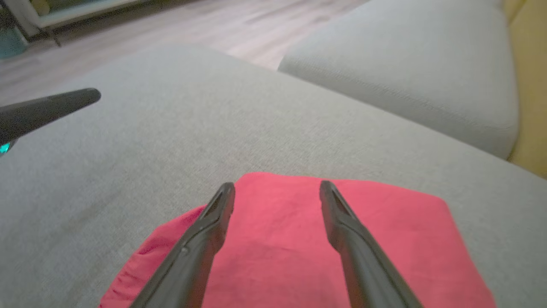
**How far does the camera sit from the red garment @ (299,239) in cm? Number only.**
18.5

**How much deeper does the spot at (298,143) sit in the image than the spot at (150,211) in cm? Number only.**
5.3

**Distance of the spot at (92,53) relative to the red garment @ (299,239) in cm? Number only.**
187.4

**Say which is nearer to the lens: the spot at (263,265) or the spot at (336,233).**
spot at (336,233)

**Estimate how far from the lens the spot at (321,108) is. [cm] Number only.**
32.0

